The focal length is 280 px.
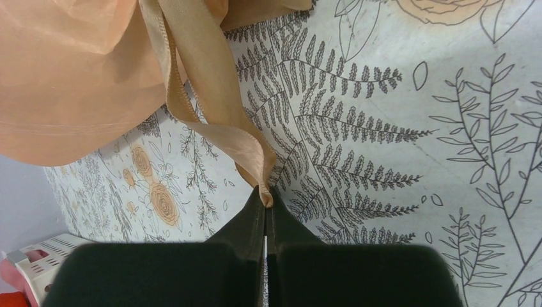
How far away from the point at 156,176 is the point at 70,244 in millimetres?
298

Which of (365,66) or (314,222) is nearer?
(365,66)

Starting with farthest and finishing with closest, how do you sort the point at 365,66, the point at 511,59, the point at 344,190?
the point at 344,190
the point at 365,66
the point at 511,59

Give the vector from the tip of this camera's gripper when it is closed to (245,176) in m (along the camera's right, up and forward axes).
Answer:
(-0.013, 0.008, 0.007)

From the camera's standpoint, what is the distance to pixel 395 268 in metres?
0.032

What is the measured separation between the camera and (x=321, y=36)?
0.111 m

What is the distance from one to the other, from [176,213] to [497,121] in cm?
21.3

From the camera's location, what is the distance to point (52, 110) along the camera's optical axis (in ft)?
0.476

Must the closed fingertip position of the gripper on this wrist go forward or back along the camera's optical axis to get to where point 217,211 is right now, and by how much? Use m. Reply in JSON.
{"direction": "forward", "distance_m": 0.040}

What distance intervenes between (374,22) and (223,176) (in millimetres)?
119

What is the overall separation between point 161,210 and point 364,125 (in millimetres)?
196

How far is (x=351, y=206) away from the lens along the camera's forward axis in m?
0.125

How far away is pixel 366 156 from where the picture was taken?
114 millimetres

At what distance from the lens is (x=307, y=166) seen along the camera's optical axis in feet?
0.437

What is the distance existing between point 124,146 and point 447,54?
9.82 inches

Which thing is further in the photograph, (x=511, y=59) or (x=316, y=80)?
(x=316, y=80)

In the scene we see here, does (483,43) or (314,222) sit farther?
(314,222)

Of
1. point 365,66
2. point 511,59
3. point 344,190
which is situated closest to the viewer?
point 511,59

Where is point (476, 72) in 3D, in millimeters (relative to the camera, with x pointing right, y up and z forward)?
(63, 26, 84)

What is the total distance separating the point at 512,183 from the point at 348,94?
6.2 centimetres

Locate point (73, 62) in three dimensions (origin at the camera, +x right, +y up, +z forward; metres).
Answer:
(-0.089, 0.042, 0.122)

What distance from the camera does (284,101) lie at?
13.0 centimetres

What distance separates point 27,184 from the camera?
45.4 cm

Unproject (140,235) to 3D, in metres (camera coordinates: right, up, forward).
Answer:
(-0.138, -0.082, 0.286)

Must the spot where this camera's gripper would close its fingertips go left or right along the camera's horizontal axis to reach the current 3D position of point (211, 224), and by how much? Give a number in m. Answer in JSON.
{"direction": "left", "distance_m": 0.041}

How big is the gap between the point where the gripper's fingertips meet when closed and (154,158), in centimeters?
11.7

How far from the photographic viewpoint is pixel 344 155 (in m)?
0.120
